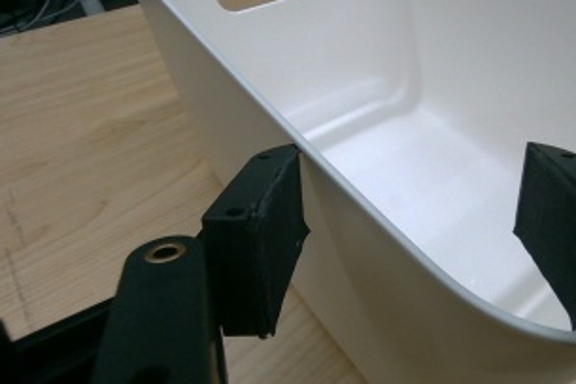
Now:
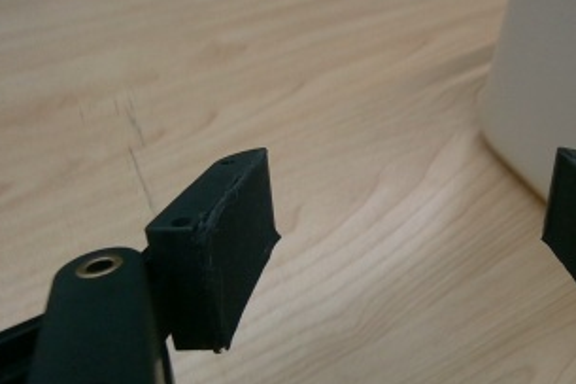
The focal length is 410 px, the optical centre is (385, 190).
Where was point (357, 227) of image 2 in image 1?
hidden
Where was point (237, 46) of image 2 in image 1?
[134, 122]
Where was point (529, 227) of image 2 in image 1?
hidden
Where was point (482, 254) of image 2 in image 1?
hidden
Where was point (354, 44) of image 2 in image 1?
hidden
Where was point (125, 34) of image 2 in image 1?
[12, 117]
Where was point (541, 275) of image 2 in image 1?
hidden
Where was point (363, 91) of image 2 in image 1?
hidden
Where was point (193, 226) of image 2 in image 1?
on the gripper
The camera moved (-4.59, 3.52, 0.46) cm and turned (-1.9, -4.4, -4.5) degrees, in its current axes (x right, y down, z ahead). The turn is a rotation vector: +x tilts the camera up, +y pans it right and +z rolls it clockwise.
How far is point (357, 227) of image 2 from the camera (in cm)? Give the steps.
Same point in image 1: hidden, so can't triangulate
Depth by eye ~ 22.0 cm
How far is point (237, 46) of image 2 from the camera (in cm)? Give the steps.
Same point in image 1: (134, 122)
Lens distortion: small
Without the rotation = (134, 122) rotated by (1.9, 4.4, 4.5) degrees = (180, 93)
Shift in x = 180 - 237 = -57 px
Pixels from centre = 180 - 385 = -205 px
Depth = (focal length * move right - pixels from centre * move ahead) / shift = (410 * (-4.59) - (-205) * 0.46) / (-57) = (-1881.9 - (-94.3)) / (-57) = -1787.6 / (-57) = 31.4 cm
